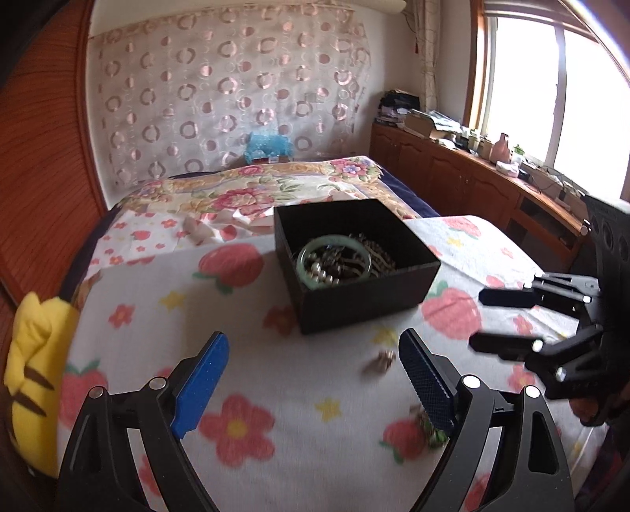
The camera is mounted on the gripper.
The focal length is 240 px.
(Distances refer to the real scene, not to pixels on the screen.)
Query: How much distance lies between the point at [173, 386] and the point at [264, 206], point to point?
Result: 932 mm
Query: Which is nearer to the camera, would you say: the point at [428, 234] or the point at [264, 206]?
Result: The point at [428, 234]
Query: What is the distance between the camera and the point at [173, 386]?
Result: 67 mm
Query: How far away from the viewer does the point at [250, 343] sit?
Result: 190 mm
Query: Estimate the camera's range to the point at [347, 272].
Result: 232 mm
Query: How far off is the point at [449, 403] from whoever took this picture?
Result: 61 mm
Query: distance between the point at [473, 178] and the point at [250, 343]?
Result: 1532 mm
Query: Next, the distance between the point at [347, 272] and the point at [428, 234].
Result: 184 mm
